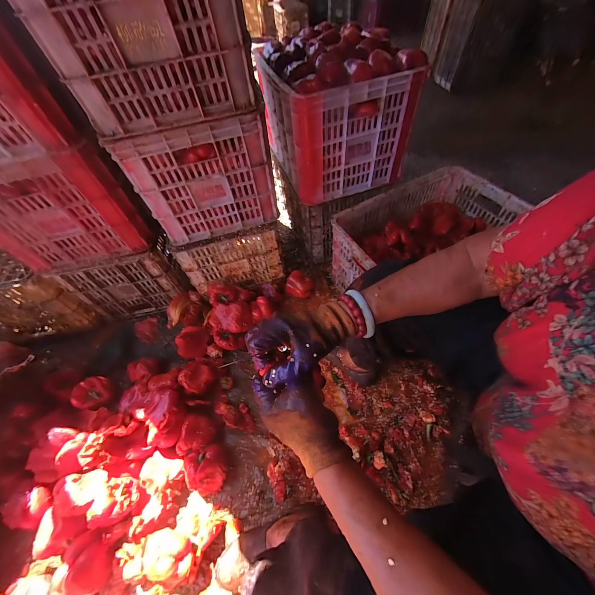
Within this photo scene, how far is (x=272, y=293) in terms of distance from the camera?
95.5 cm

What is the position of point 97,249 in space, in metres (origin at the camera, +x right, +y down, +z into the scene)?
(-0.563, -0.135, 0.709)

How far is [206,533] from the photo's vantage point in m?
0.565

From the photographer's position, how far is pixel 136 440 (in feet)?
2.284

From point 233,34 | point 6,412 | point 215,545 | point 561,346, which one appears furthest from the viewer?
point 6,412

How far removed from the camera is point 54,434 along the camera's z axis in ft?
2.165

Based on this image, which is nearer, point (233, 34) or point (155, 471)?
point (233, 34)

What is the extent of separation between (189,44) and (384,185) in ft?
2.087

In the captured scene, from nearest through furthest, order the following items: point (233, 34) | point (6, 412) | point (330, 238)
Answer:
point (233, 34)
point (6, 412)
point (330, 238)

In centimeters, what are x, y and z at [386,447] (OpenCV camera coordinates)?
(23.2, 39.3, 65.9)

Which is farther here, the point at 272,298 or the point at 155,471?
the point at 272,298

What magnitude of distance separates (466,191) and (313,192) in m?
0.548

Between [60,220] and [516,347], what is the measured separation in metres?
0.938

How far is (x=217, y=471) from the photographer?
0.628m

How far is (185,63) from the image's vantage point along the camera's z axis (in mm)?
456

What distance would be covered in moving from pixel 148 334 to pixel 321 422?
0.850 meters

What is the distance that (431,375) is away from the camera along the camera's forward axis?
73.9 centimetres

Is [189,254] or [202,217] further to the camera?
[189,254]

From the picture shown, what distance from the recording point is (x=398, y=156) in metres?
0.790

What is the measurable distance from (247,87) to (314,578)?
82.9 centimetres

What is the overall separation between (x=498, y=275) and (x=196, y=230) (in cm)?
71.5

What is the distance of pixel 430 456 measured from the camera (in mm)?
647

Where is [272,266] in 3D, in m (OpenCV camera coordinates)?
(-0.094, -0.113, 0.932)
